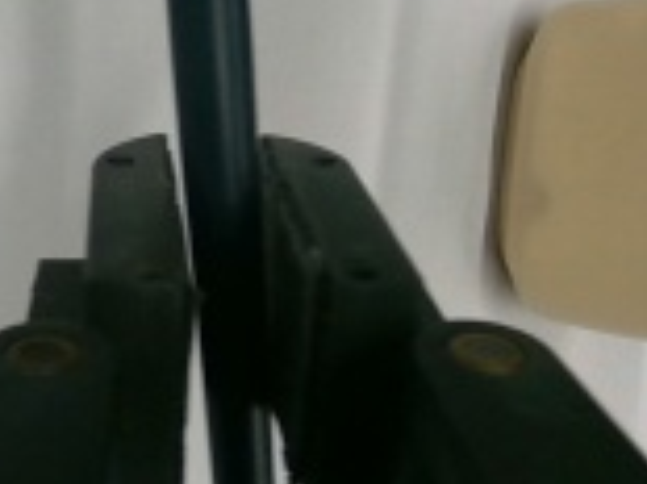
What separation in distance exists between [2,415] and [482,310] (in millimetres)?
201

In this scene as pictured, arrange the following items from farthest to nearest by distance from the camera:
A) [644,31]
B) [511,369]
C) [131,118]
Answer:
[644,31], [131,118], [511,369]

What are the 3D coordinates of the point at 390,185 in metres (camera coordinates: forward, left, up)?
(0.211, -0.014, 0.013)

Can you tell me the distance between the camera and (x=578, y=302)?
239 mm

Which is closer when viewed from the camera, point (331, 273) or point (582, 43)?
point (331, 273)

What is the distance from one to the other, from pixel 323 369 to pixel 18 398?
2.6 cm

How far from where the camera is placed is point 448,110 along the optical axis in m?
0.227

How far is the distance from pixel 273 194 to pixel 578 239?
0.512 ft

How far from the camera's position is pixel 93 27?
137 millimetres

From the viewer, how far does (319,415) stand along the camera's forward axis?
0.080m

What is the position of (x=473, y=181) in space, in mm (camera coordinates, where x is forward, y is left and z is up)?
(241, -37, 16)

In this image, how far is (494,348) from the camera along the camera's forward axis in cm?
7.6

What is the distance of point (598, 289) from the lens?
23.3 cm

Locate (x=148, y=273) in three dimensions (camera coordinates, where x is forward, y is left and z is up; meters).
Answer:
(0.076, 0.015, -0.003)

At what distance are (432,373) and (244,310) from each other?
0.022 meters

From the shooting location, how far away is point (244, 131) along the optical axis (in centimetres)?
8.1

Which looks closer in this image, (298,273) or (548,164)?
(298,273)

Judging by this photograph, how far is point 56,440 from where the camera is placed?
0.060 meters

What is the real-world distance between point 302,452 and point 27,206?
6.9 cm

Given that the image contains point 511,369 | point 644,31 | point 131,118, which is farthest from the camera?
point 644,31

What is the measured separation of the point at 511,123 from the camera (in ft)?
0.820
